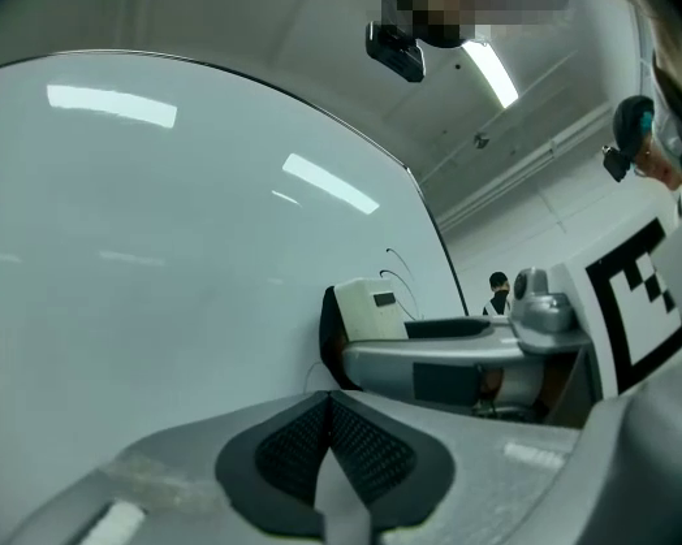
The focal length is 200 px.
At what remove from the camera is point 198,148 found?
0.14 meters

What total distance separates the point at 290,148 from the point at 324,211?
102mm

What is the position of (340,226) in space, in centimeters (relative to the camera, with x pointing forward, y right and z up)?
(22.5, 0.0, 5.3)

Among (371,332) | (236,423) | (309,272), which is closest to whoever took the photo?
(236,423)

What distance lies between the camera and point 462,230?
2.28m

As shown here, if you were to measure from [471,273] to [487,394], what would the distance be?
2.59 meters

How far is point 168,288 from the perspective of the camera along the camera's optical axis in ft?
0.32

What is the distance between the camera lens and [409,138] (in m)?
1.89

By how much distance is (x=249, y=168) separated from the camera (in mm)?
175

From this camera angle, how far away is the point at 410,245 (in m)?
0.31

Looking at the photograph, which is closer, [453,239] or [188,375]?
[188,375]

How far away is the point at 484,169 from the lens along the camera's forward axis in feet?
6.36

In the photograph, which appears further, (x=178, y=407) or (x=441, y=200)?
(x=441, y=200)

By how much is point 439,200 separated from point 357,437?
106.56 inches

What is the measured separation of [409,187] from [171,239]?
1.524 ft

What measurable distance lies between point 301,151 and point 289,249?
0.521 ft

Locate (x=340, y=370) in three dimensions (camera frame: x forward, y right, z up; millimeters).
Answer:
(116, 0, -62)

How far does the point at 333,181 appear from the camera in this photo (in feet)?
0.84

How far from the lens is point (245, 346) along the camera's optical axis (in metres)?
0.12

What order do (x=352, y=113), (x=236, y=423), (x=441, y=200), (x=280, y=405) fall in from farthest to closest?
(x=441, y=200)
(x=352, y=113)
(x=280, y=405)
(x=236, y=423)

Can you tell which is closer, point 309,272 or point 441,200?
point 309,272

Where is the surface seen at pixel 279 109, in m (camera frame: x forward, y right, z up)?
(0.257, -0.091, 0.262)

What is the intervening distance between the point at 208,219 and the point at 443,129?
252.5 cm
